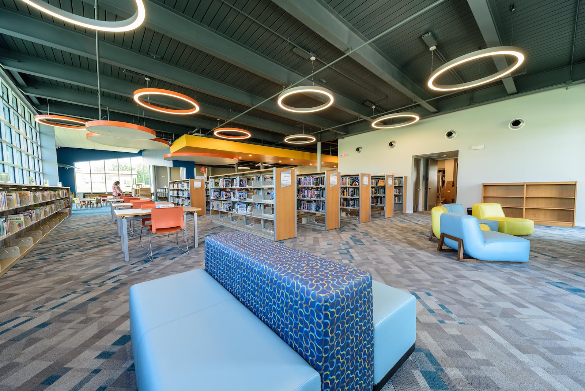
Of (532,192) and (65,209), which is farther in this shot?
(65,209)

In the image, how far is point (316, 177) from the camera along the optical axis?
21.8 ft

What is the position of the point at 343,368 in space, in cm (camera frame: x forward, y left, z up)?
(98, -25, -83)

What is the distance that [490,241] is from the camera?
3338 millimetres

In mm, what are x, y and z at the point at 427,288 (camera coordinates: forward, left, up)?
(2596, -1721, -1182)

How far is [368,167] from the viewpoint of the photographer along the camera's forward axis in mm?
11211

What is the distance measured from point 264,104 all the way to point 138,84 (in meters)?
4.16

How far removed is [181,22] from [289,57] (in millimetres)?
2550

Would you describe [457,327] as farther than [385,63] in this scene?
No

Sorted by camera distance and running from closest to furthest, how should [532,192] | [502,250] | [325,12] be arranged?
[502,250]
[325,12]
[532,192]

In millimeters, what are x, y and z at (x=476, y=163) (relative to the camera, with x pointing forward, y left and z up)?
(7895, -7112, 1236)

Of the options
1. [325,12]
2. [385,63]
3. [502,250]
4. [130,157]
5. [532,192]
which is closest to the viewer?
[502,250]

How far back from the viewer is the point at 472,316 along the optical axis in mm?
2049

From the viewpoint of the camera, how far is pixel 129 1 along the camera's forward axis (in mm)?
3553

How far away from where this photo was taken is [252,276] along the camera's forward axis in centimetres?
134

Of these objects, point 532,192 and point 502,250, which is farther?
point 532,192

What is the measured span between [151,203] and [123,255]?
2.00m

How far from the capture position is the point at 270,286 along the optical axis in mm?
1196

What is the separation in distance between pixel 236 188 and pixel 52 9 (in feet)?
15.6

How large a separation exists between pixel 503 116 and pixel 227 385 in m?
10.7

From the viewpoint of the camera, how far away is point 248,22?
14.3 feet

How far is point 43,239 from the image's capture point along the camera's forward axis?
208 inches

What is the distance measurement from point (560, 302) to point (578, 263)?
6.50ft
